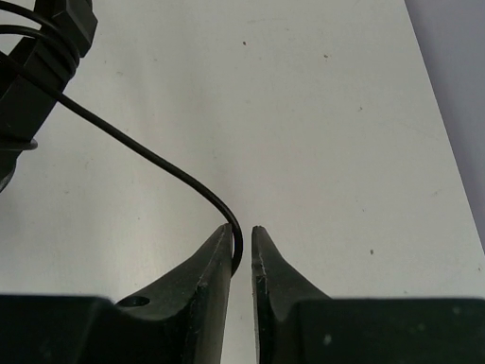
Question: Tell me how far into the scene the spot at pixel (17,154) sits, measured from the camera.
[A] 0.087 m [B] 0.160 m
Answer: B

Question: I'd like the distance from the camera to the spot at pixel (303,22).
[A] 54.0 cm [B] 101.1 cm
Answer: A

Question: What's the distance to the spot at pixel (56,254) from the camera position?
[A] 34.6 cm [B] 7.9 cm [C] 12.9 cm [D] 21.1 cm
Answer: A

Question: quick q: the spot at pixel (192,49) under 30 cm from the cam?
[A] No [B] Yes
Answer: A

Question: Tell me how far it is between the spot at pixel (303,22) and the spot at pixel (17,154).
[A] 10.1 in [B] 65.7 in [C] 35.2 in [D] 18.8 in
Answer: D

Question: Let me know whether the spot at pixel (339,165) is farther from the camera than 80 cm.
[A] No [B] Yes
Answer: A

